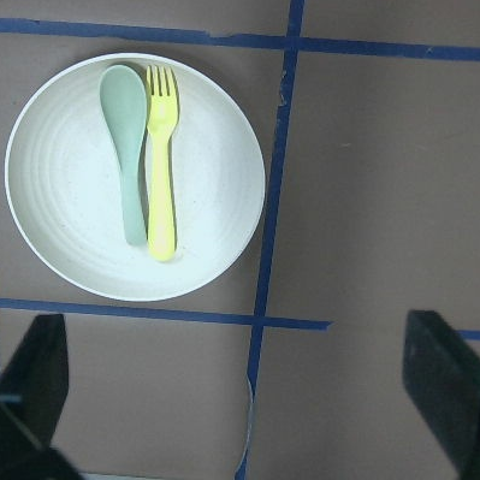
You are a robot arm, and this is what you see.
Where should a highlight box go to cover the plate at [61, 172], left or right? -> left
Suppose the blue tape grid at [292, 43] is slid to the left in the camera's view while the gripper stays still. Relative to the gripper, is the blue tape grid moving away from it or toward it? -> toward it
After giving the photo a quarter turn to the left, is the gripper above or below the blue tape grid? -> below
